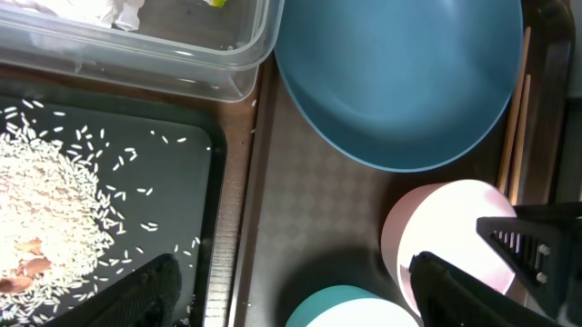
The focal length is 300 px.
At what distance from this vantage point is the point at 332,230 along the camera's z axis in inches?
10.21

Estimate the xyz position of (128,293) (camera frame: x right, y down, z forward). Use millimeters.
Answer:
(-41, 33, 74)

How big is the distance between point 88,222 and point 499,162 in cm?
37.2

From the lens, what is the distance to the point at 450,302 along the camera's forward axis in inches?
2.82

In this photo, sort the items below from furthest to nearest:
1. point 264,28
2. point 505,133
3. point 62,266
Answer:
point 505,133 → point 62,266 → point 264,28

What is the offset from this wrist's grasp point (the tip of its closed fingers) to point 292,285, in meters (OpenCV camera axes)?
(0.000, 0.071, 0.158)

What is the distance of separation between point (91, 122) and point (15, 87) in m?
0.049

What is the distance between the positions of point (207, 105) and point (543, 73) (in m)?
0.336

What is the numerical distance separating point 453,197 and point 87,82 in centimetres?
30.0

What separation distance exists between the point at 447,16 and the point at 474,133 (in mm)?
111

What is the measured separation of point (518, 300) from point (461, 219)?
12.9 cm

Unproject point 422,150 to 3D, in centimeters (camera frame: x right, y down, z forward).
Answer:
(10.5, -1.1, 24.0)

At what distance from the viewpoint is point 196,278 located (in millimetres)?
233

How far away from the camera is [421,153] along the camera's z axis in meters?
0.237

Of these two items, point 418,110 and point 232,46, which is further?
point 418,110

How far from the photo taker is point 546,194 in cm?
31.1

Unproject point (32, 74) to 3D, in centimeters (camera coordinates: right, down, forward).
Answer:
(-17.6, -6.1, 19.7)

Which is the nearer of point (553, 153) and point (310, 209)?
point (310, 209)

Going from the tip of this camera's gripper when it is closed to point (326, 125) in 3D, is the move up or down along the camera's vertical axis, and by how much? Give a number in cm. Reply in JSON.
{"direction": "up", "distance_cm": 6.2}

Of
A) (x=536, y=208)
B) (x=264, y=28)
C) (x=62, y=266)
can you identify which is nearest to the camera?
(x=264, y=28)

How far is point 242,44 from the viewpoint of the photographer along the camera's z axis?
0.228m

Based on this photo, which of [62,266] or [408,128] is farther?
[408,128]

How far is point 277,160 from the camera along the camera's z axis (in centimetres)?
24.3

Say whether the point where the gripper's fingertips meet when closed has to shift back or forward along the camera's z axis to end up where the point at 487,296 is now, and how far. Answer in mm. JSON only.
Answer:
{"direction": "back", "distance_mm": 33}

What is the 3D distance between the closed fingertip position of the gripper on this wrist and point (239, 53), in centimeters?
9.3

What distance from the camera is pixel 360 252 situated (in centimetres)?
26.7

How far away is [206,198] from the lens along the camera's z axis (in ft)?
0.758
